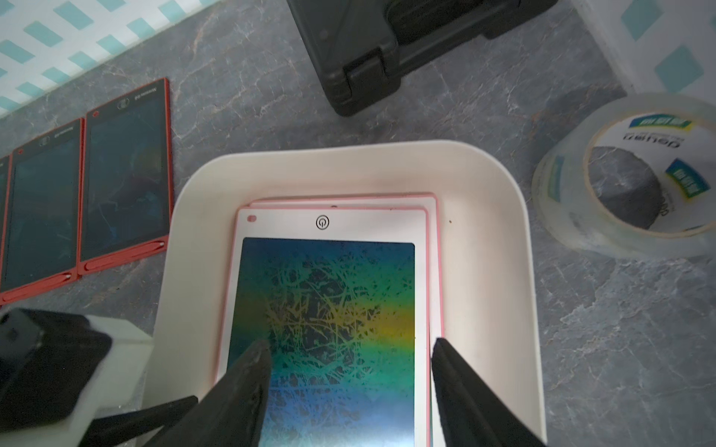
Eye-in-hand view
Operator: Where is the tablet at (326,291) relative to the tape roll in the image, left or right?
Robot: left
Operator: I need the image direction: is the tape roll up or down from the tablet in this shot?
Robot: up
